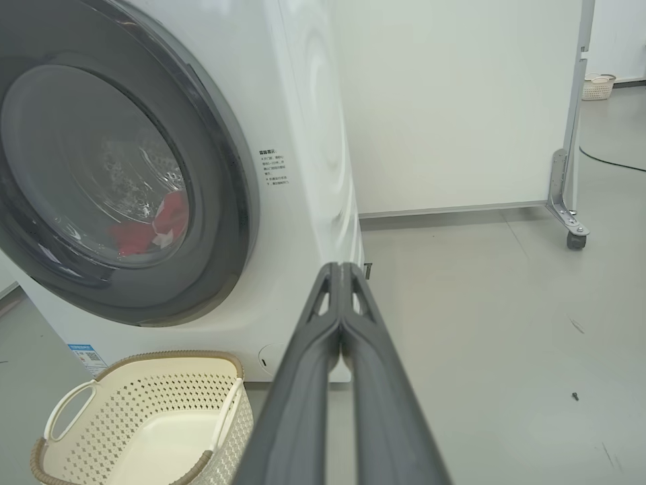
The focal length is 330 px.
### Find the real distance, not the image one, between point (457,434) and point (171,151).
Approx. 59.7 cm.

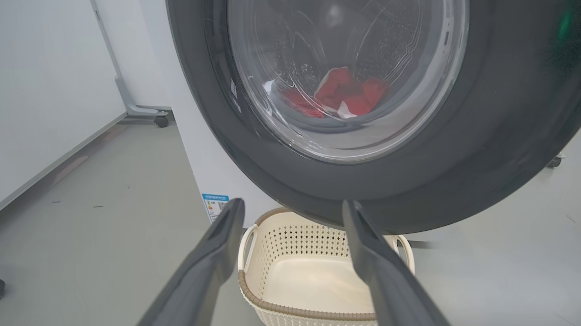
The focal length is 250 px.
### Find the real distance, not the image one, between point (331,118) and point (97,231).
Approx. 73.6 cm.

